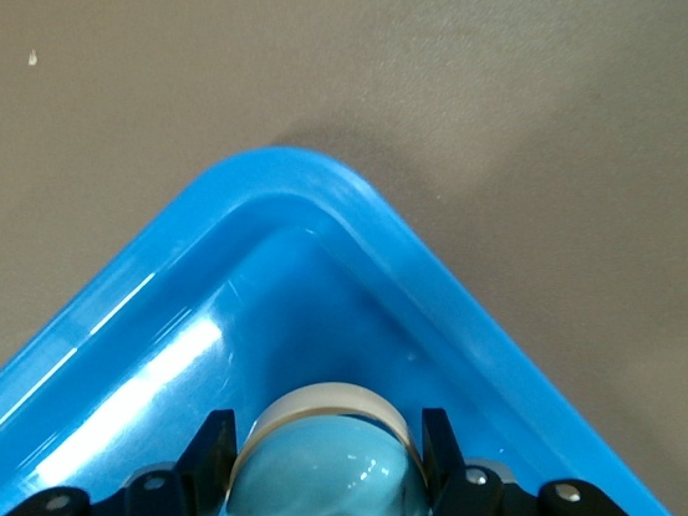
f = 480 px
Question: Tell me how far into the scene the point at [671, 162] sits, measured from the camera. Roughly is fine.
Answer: 162 mm

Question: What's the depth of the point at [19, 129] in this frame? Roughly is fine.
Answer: 166 mm

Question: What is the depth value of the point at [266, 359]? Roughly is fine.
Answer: 172 mm

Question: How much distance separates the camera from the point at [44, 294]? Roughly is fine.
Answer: 174 mm

